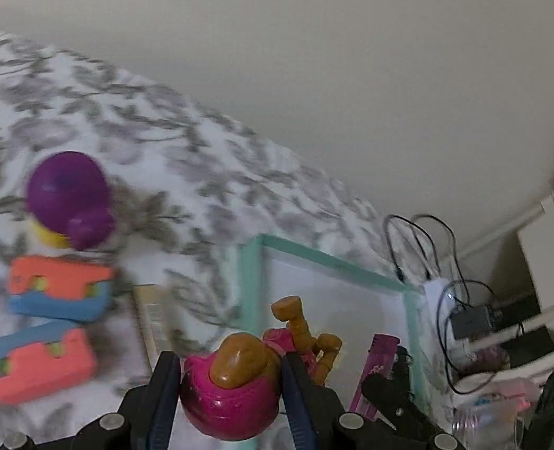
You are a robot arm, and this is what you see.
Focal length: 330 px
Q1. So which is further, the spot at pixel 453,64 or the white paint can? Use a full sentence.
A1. The camera can't see the white paint can from here.

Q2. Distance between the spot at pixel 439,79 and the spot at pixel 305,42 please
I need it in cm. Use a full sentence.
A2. The vector from the spot at pixel 439,79 to the spot at pixel 305,42 has a length of 18.7 centimeters.

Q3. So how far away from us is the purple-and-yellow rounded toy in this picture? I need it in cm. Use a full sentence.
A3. In this image, the depth of the purple-and-yellow rounded toy is roughly 16.6 centimeters.

